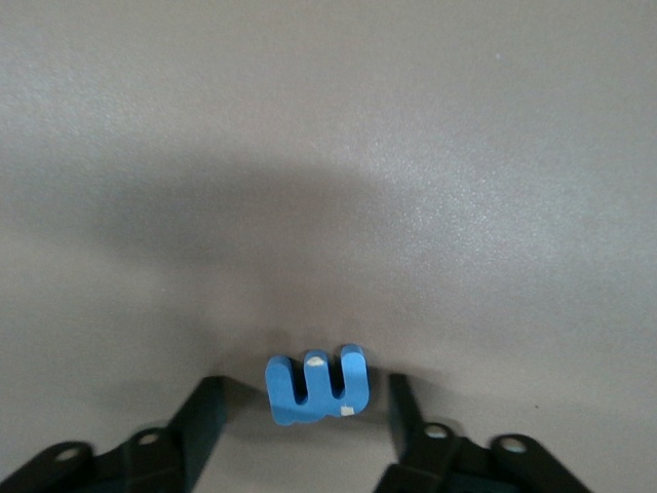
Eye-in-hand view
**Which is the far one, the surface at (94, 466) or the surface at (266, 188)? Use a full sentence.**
Of the surface at (94, 466) and the surface at (266, 188), the camera is farther from the surface at (266, 188).

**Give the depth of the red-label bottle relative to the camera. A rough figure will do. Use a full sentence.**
I can't see the red-label bottle here.

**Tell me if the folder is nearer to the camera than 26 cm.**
The camera can't see the folder from here.

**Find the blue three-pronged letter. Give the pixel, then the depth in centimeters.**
(316, 385), 14 cm

